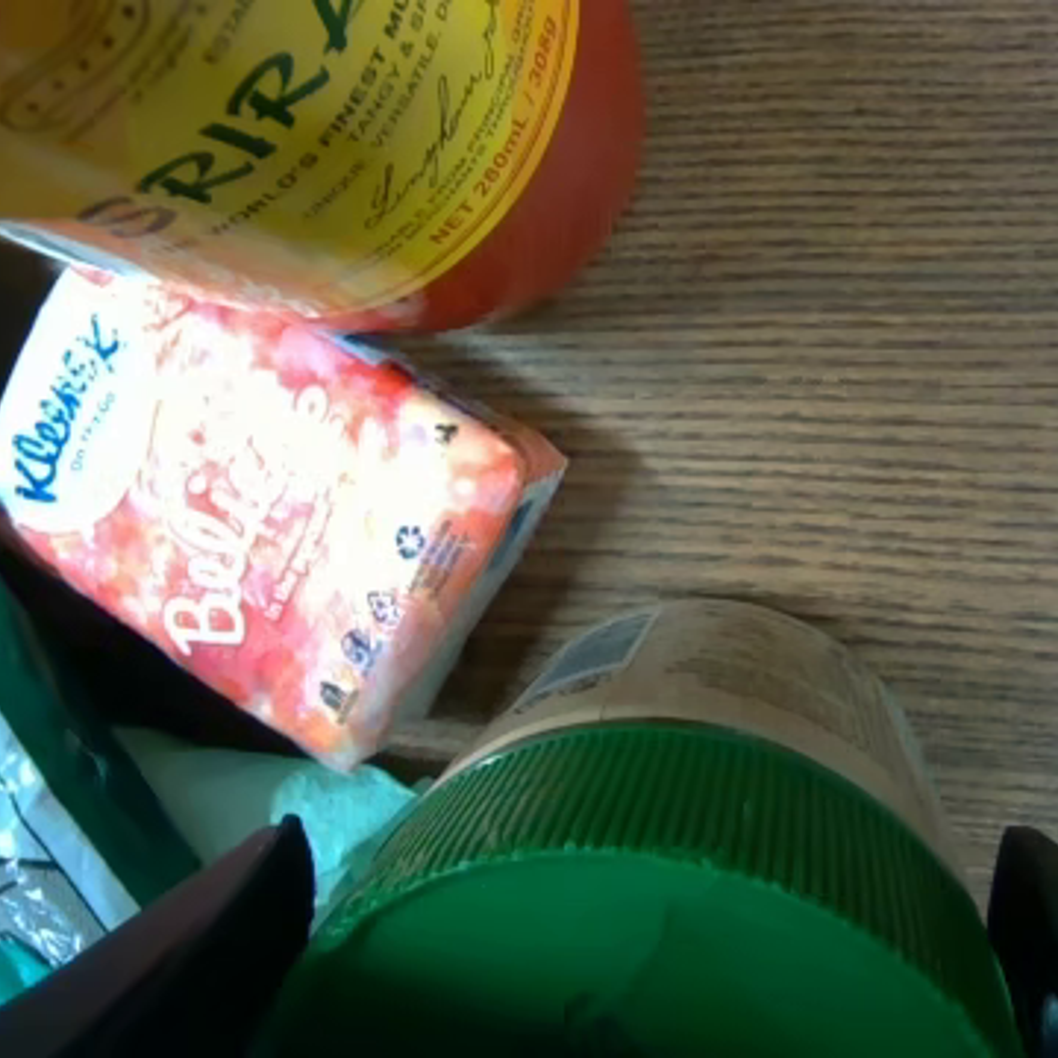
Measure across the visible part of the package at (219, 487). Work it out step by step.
Physical size ≈ 7.6 cm
Opposite edges: (12, 379), (470, 619)
Size in pixels = √((470 − 12)² + (619 − 379)²) = 517 px
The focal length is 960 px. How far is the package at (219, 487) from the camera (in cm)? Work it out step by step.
Distance from the camera = focal length × physical size ÷ size in pixels = 960 × 7.6 ÷ 517 = 14.1 cm
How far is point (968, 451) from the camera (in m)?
0.139
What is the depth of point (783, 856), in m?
0.065
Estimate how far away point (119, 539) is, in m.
0.137
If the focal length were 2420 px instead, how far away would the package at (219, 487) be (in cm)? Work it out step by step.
Distance from the camera = focal length × physical size ÷ size in pixels = 2420 × 7.6 ÷ 517 = 35.6 cm
